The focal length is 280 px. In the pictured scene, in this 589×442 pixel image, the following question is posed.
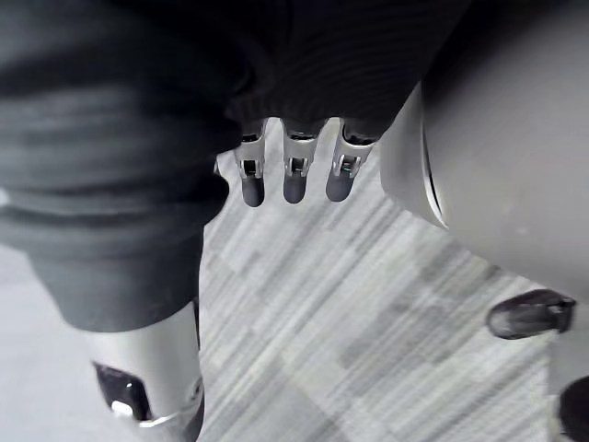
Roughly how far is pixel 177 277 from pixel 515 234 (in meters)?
0.097

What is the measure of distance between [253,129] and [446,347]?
0.560 meters

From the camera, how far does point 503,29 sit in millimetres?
72

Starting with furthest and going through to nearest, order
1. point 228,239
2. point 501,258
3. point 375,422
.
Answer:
point 228,239 > point 375,422 > point 501,258

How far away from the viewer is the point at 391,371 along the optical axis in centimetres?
55.4

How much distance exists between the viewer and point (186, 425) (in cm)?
8.4

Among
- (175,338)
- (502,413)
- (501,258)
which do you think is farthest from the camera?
(502,413)

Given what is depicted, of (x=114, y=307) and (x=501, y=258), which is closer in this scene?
(x=114, y=307)

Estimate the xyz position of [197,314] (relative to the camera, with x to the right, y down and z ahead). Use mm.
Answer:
(-26, 23, 80)

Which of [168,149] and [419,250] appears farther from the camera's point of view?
[419,250]

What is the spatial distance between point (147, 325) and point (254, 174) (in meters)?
0.109

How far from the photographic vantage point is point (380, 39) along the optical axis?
0.062 metres

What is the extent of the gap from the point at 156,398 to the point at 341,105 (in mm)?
96

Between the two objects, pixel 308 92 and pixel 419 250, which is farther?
pixel 419 250

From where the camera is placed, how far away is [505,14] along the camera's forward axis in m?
0.071

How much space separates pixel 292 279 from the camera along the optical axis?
2.093ft

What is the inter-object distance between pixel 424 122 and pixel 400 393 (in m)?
0.593

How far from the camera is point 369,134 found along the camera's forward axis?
112 mm

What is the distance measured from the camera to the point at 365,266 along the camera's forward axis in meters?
0.567

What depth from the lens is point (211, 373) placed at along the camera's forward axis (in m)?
0.749

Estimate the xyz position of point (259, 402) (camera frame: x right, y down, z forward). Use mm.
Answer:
(-69, 417, 690)

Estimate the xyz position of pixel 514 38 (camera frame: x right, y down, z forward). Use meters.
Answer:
(0.058, -0.050, 0.070)
